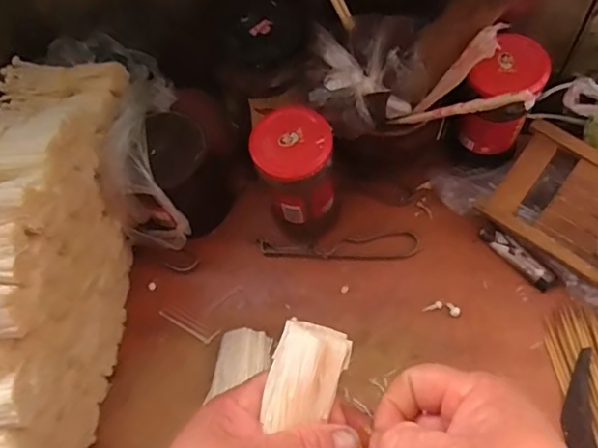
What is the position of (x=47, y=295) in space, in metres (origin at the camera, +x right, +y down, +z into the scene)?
(-0.173, 0.050, 0.395)

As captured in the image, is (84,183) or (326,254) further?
(326,254)

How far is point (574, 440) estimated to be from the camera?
1.453 ft

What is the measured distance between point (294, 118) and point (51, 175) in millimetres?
181

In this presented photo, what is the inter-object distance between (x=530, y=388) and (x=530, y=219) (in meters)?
0.150

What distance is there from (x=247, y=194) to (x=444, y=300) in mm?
216

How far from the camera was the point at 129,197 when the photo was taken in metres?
0.475

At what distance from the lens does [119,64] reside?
1.613 ft

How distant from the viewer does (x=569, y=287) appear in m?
0.490

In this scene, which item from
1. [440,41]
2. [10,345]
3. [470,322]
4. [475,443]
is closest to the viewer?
[475,443]

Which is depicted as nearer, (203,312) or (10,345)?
(10,345)

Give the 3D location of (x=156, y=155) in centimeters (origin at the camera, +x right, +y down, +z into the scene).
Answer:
(-12.0, -5.8, 48.1)

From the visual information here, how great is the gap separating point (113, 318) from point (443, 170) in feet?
1.110

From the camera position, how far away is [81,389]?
466mm

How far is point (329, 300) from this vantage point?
1.704 ft

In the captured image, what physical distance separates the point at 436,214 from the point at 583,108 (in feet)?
0.511

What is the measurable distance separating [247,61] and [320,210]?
5.53 inches

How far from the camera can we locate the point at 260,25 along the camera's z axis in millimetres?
454

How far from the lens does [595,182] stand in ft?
1.535

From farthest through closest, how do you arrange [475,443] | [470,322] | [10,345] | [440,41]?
[470,322]
[440,41]
[10,345]
[475,443]

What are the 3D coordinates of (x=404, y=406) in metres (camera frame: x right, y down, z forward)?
(0.056, 0.097, 0.296)

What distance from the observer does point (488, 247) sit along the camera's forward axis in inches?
20.50

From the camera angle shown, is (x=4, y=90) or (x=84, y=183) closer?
(x=84, y=183)
